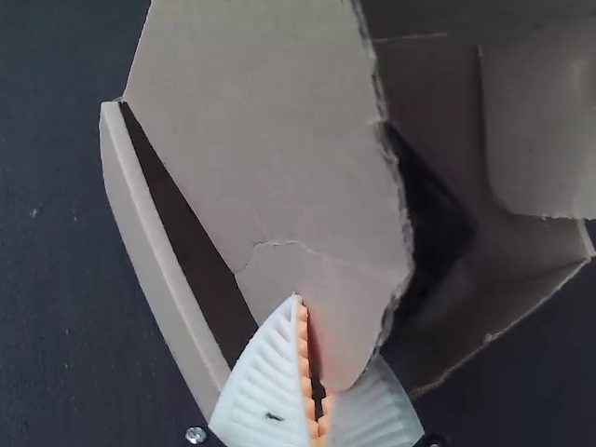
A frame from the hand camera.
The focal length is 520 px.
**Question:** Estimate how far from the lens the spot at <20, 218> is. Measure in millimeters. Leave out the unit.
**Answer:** 215

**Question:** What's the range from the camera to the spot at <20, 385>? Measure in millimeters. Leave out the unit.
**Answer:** 186

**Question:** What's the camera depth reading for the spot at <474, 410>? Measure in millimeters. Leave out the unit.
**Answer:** 255

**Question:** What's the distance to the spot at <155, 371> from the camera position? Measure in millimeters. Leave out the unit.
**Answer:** 213

